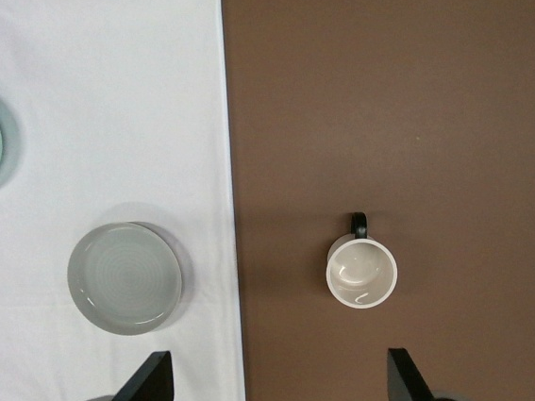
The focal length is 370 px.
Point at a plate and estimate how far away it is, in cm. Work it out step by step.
Pixel: (125, 277)
Edge pixels: (68, 278), (181, 278)
Size in the image = 181 - 68 = 113 px
Physical size ~ 18.3 cm
Distance from the camera = focal length * physical size / size in the image = 370 * 18.3 / 113 = 59.9 cm
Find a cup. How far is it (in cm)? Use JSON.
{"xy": [361, 266], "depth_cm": 56.8}
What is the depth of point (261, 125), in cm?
55.2
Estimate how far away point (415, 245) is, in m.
0.566
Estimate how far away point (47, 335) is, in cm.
61.1
